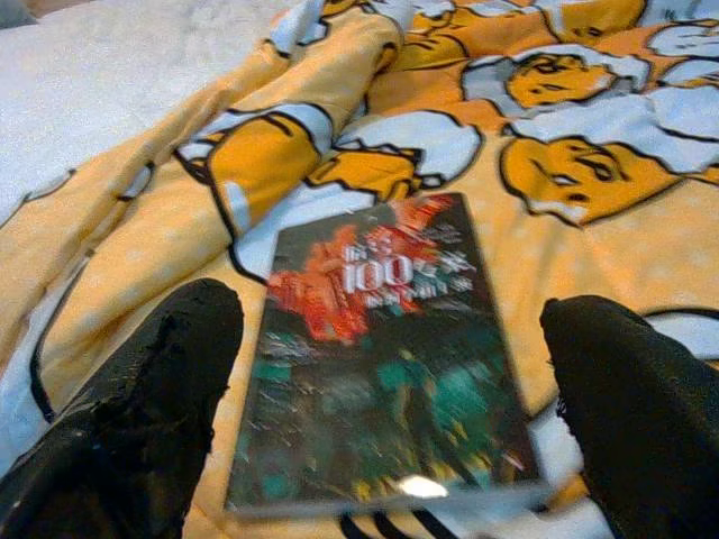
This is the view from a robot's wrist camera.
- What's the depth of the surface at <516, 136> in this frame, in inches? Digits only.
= 15.2
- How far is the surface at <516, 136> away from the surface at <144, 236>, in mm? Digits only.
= 304
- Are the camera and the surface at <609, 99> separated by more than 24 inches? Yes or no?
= no
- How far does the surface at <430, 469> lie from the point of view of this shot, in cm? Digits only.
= 19.3
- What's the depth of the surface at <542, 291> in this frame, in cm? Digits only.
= 25.8
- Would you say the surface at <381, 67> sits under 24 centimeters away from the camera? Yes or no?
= no
